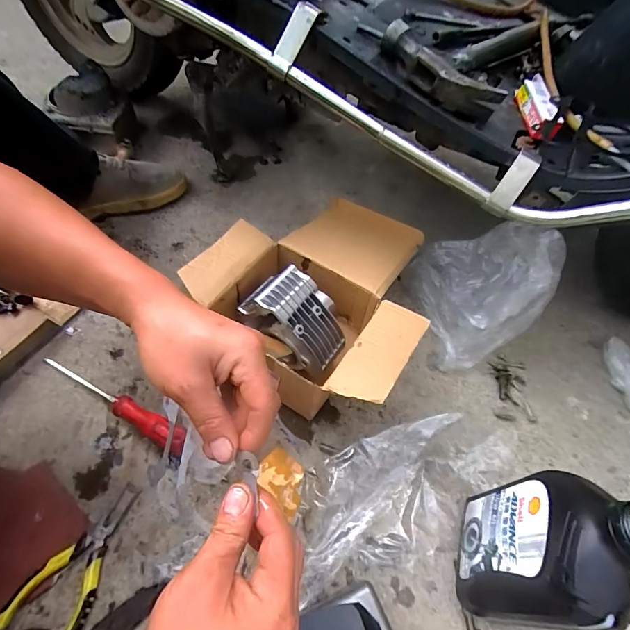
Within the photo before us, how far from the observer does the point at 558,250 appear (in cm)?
47.9

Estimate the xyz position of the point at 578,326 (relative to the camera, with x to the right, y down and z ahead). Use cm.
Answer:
(41.8, 1.8, 63.6)

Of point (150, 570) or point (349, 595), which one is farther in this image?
point (150, 570)

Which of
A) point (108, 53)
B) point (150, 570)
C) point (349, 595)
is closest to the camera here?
point (349, 595)

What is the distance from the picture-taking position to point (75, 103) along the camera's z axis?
0.724 m

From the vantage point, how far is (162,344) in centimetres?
26.2

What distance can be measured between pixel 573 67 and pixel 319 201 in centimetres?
41.2

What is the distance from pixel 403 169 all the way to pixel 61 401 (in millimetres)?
703

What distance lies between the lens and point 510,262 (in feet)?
1.666

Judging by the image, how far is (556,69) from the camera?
0.493 m

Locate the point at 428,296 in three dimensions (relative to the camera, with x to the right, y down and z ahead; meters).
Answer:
(0.175, -0.030, 0.613)

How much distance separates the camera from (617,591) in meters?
0.285

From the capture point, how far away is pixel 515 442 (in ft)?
1.721

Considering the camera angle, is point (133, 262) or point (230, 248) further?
point (230, 248)

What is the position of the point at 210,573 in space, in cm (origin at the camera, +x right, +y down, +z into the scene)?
(-6.1, 14.9, 22.7)

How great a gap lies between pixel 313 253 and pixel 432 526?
36.9 centimetres

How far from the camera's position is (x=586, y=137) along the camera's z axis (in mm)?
419

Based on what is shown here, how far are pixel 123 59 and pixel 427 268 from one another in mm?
795

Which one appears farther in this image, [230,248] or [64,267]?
[230,248]

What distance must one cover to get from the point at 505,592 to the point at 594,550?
97 mm

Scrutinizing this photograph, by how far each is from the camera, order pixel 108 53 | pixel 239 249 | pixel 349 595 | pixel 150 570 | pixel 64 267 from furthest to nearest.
pixel 108 53 → pixel 239 249 → pixel 150 570 → pixel 349 595 → pixel 64 267

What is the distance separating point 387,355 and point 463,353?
0.181 metres

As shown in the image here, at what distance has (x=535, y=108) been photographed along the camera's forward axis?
0.456m
